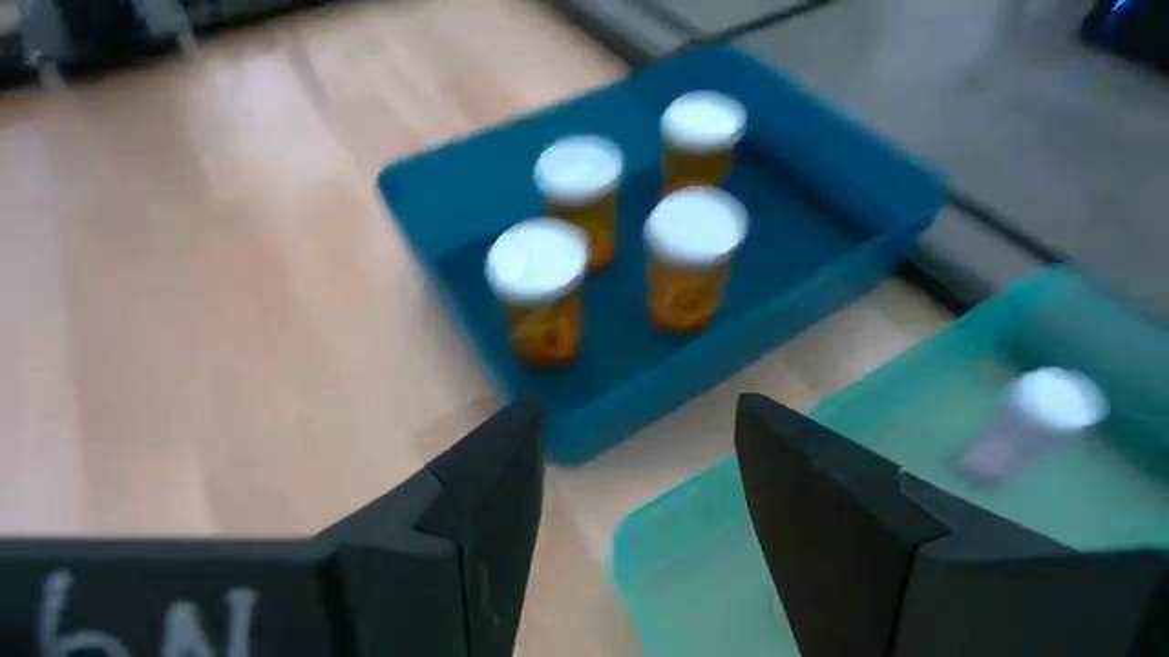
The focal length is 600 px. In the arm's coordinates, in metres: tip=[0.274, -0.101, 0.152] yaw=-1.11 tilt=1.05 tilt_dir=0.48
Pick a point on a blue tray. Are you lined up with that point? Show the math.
Blue tray: pixel (842, 201)
Going straight down, the gripper lands at: (624, 640)
Error right in the image ≈ 0.144 m
Error up in the image ≈ 0.239 m
Image right, in the arm's axes = (cos(yaw), sin(yaw)) = (cos(-1.11), sin(-1.11)) = (0.445, -0.896)
Image up, in the arm's axes = (-sin(yaw), cos(yaw)) = (0.896, 0.445)
Move = error right × image right + error up × image up = 0.144 × (0.445, -0.896) + 0.239 × (0.896, 0.445) = (0.278, -0.023) m
Goal = tip + move = (0.274, -0.101) + (0.278, -0.023) = (0.552, -0.124) m
Length of the move = √(0.278² + (-0.023)²) = 0.279 m
Lined up (within 0.02 m)? 0.279 ≥ 0.02, so no
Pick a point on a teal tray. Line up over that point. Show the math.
Teal tray: pixel (1089, 495)
Going straight down, the gripper lands at: (624, 640)
Error right in the image ≈ 0.215 m
Error up in the image ≈ 0.058 m
Image right, in the arm's axes = (cos(yaw), sin(yaw)) = (cos(-1.11), sin(-1.11)) = (0.445, -0.896)
Image up, in the arm's axes = (-sin(yaw), cos(yaw)) = (0.896, 0.445)
Move = error right × image right + error up × image up = 0.215 × (0.445, -0.896) + 0.058 × (0.896, 0.445) = (0.148, -0.167) m
Goal = tip + move = (0.274, -0.101) + (0.148, -0.167) = (0.422, -0.268) m
Length of the move = √(0.148² + (-0.167)²) = 0.223 m
Lined up before moving (within 0.02 m)? 0.223 ≥ 0.02, so no
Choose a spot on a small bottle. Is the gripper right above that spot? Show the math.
Small bottle: pixel (696, 225)
Going straight down, the gripper lands at: (624, 640)
Error right in the image ≈ 0.040 m
Error up in the image ≈ 0.166 m
Image right, in the arm's axes = (cos(yaw), sin(yaw)) = (cos(-1.11), sin(-1.11)) = (0.445, -0.896)
Image up, in the arm's axes = (-sin(yaw), cos(yaw)) = (0.896, 0.445)
Move = error right × image right + error up × image up = 0.040 × (0.445, -0.896) + 0.166 × (0.896, 0.445) = (0.167, 0.038) m
Goal = tip + move = (0.274, -0.101) + (0.167, 0.038) = (0.441, -0.063) m
Length of the move = √(0.167² + 0.038²) = 0.171 m
Lined up (within 0.02 m)? 0.171 ≥ 0.02, so no
